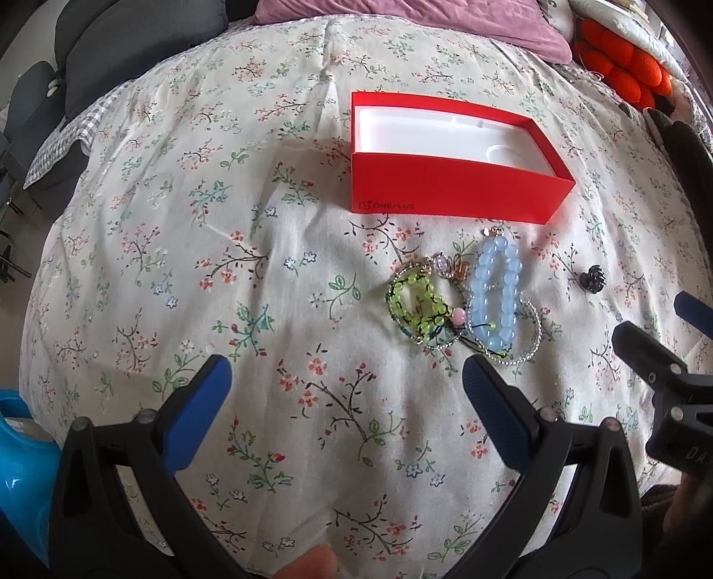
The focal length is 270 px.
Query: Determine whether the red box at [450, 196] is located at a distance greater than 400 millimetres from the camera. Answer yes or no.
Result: no
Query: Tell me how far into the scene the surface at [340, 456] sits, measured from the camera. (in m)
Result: 0.133
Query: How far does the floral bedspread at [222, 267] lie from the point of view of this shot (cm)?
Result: 18.3
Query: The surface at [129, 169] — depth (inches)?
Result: 10.8
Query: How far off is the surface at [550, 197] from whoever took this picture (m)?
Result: 0.167
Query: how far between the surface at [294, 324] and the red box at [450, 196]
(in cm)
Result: 14.0
